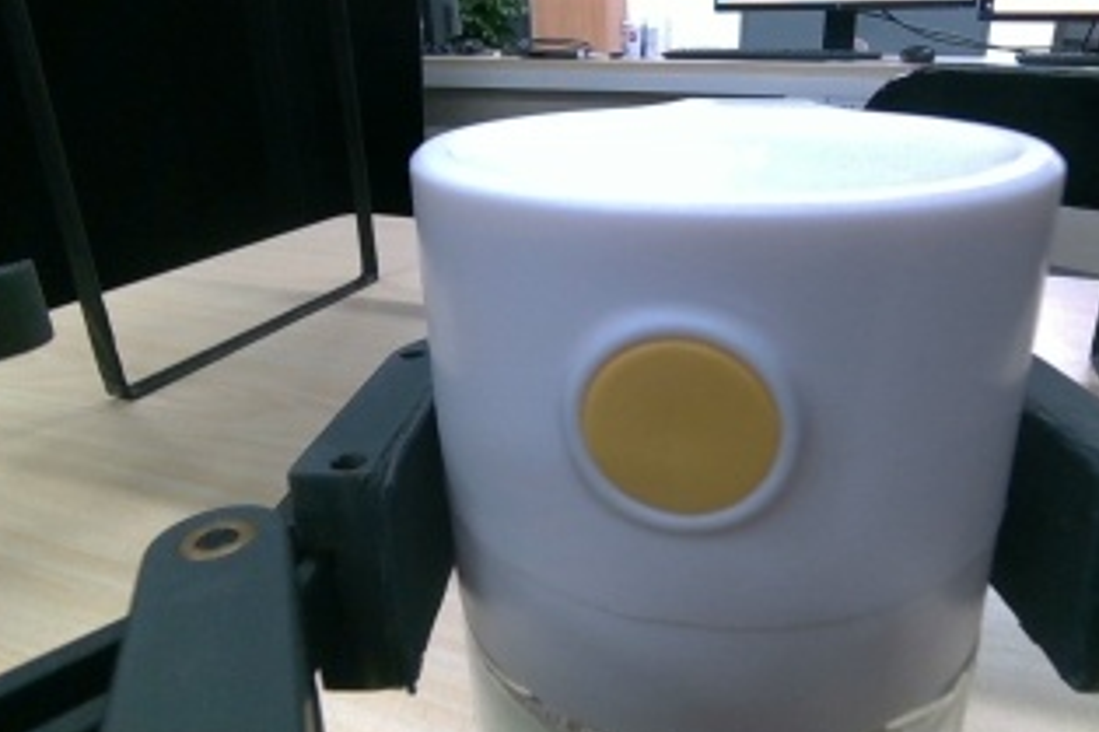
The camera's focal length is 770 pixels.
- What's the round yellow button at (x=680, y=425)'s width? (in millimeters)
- 15 mm
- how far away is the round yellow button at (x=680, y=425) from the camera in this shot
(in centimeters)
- 6 cm
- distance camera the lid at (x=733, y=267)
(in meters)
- 0.05 m
